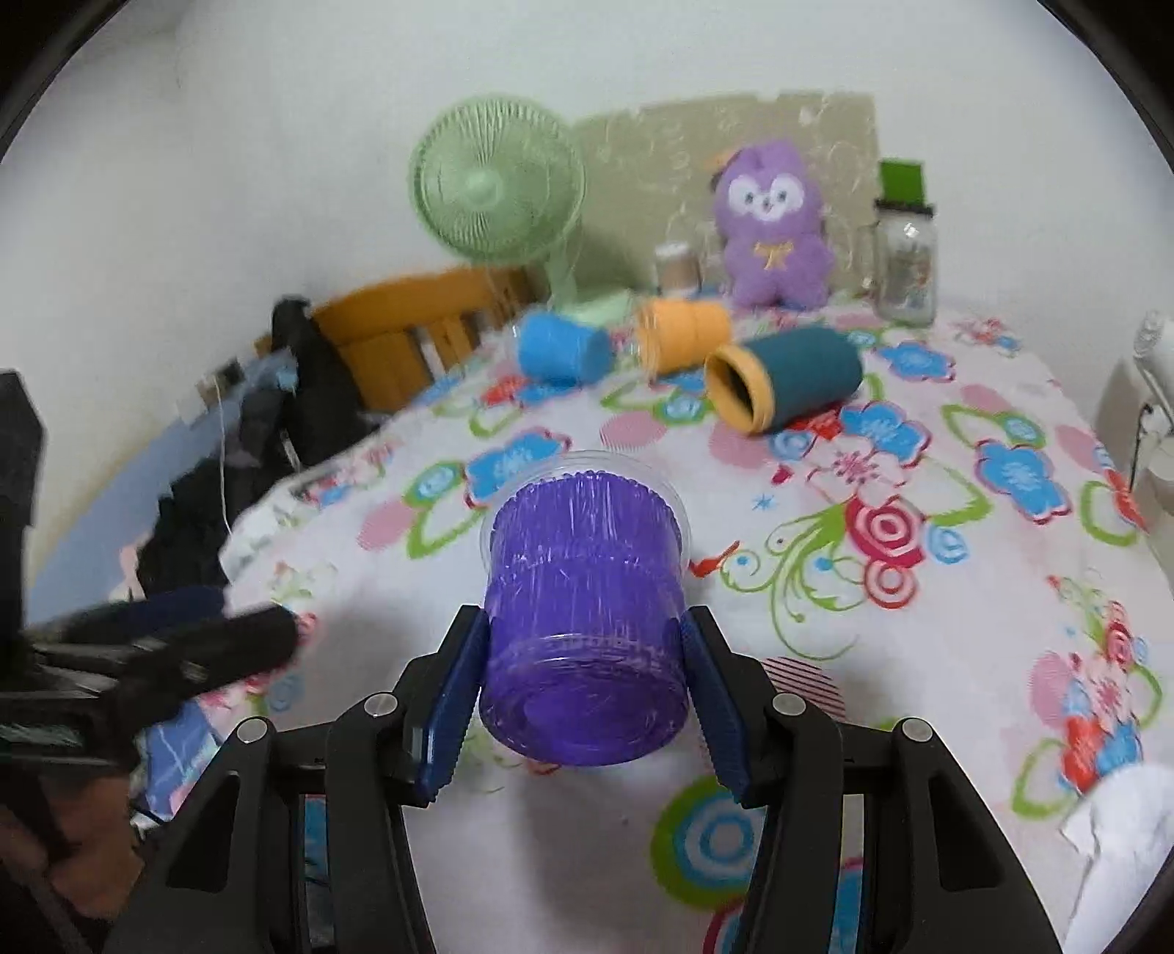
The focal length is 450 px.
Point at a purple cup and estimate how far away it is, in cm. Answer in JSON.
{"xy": [585, 551], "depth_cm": 12.6}
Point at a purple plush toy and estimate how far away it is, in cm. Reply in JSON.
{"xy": [768, 207], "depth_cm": 40.6}
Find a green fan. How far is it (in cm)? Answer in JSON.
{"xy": [499, 177], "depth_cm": 38.4}
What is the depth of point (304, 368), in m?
0.825
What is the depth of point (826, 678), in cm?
15.6
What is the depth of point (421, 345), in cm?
87.0
